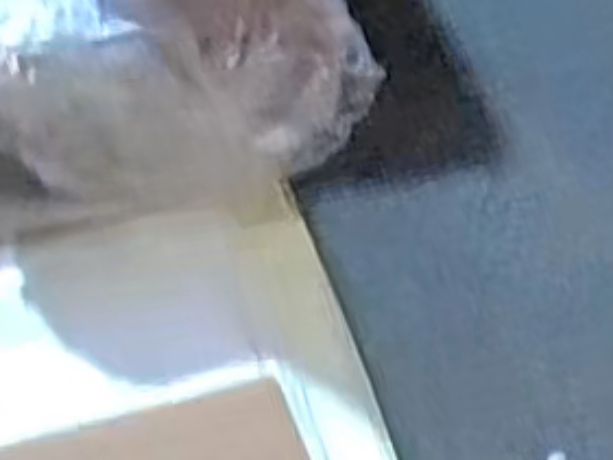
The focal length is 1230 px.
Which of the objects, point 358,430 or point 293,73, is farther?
point 293,73

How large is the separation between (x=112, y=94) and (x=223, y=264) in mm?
66

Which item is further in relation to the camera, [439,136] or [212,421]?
[439,136]

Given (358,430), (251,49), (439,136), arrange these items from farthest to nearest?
(439,136) > (251,49) > (358,430)

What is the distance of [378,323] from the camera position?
1370 mm

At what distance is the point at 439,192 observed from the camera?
1.438m

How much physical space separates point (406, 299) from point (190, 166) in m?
0.973

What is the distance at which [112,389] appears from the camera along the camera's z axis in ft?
1.214

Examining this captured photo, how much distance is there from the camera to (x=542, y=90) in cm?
161.2

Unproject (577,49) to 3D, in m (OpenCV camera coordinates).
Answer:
(0.359, -0.240, 1.623)

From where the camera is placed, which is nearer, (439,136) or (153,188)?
(153,188)

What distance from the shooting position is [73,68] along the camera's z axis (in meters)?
0.386

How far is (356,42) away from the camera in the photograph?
400mm

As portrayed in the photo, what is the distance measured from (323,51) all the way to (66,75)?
81 millimetres

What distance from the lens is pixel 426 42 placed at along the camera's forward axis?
1.528 metres

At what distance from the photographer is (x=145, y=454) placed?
1.152 ft

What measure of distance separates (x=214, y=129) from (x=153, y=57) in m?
0.031

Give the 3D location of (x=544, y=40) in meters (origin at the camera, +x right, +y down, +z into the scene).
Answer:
(0.310, -0.248, 1.598)

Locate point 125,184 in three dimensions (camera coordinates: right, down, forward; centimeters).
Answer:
(-6.0, -1.5, 41.3)

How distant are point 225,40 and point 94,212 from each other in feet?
0.244

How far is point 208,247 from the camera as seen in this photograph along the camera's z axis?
41.6 cm

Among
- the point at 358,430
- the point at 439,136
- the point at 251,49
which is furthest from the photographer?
the point at 439,136

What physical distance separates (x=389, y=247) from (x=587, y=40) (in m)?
0.450
